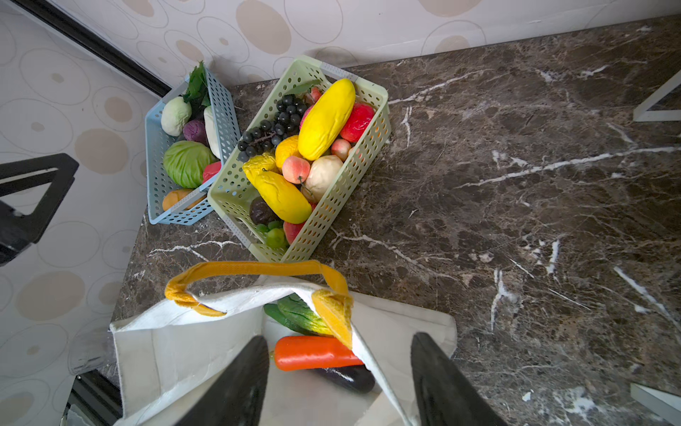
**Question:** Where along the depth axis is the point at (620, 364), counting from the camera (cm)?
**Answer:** 24.6 cm.

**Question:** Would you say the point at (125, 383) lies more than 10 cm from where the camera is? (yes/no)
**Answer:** Yes.

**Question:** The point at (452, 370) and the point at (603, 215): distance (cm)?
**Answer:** 34.4 cm.

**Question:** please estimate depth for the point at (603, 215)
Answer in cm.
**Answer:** 27.7 cm.

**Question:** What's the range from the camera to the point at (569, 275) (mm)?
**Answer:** 277 mm.

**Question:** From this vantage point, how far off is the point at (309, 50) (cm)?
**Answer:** 48.5 cm.

